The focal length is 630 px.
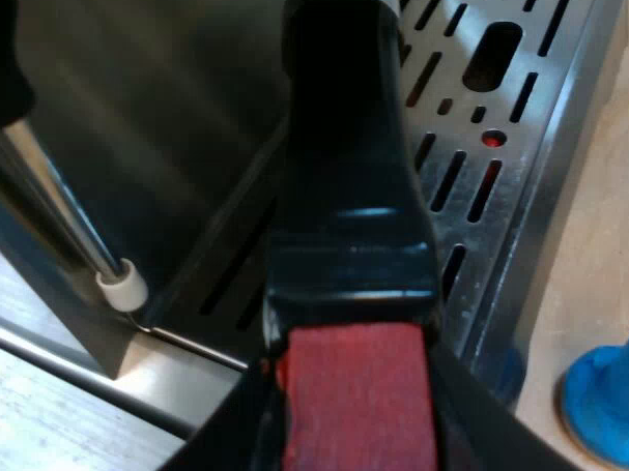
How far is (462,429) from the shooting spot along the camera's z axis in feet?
0.272

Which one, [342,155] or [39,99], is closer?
[342,155]

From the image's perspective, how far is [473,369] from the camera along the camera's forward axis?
0.705 feet

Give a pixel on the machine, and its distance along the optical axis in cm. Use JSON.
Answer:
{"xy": [145, 88], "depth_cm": 20.2}

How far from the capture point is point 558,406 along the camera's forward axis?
259 millimetres

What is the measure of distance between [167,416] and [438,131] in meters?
0.168

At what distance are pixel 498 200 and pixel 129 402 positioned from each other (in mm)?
163

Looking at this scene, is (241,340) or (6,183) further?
(241,340)

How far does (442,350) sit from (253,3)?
0.602ft

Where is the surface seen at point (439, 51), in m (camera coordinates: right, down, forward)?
(0.064, -0.094, 0.324)

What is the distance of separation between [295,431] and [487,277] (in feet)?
0.554

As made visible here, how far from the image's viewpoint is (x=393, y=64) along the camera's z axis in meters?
0.126

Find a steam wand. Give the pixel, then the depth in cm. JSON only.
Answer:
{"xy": [62, 202], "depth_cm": 17.4}

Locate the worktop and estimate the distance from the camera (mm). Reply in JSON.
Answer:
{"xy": [601, 264], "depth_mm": 300}

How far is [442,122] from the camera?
0.290 meters

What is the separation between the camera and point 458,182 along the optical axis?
0.875ft

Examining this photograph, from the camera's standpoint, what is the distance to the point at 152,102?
0.207 metres

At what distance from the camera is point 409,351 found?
0.090 meters

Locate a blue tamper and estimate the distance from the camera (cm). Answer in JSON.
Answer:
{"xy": [611, 399], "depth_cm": 23.4}

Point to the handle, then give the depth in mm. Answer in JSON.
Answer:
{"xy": [347, 192], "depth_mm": 103}

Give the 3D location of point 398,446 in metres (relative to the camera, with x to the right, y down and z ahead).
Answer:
(0.011, 0.028, 0.082)

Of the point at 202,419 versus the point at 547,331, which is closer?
the point at 202,419
